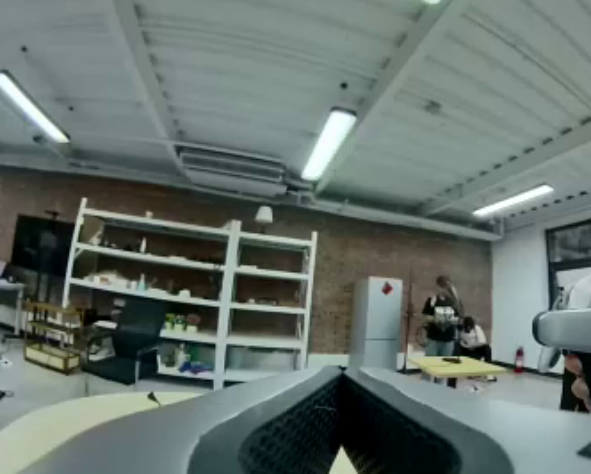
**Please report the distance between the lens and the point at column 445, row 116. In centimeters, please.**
207 cm.

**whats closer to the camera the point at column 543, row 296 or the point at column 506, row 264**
The point at column 543, row 296.

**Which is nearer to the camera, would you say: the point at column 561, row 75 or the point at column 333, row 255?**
The point at column 561, row 75.

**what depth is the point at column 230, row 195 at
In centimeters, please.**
382 cm.

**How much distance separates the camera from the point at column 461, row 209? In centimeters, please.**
411 cm.

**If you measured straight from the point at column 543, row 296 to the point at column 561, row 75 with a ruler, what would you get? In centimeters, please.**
390 cm.

